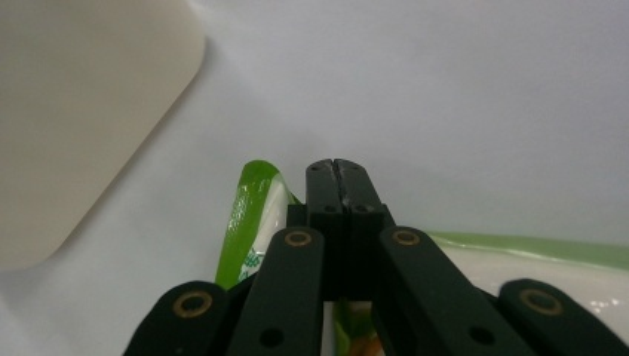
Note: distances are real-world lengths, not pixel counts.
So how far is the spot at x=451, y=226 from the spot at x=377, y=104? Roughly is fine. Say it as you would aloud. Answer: two inches
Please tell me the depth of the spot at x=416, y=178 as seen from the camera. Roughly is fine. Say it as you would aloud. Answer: four inches
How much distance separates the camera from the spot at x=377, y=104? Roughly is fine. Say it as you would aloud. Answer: five inches
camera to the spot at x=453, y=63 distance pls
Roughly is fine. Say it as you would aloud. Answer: five inches
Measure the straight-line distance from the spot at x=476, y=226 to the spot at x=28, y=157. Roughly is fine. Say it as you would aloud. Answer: six inches
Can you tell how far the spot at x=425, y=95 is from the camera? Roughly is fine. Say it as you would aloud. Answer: five inches
